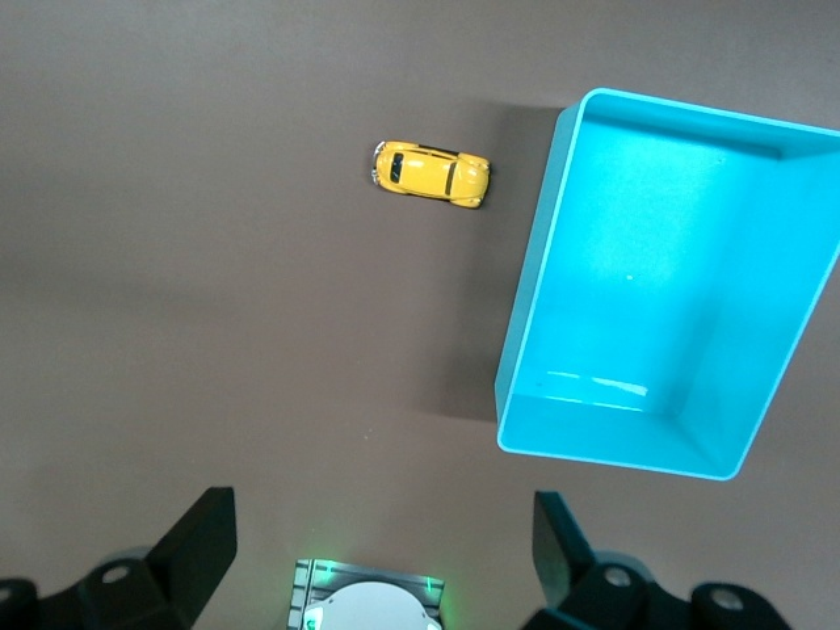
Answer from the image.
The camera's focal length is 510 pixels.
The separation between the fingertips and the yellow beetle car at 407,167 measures 352 millimeters.
